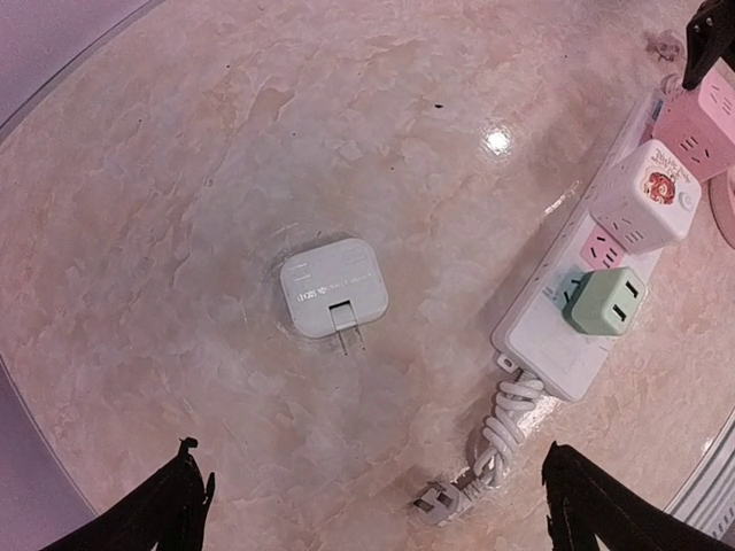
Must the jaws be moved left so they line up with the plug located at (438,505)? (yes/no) No
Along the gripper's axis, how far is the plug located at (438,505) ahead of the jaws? About 9.0 cm
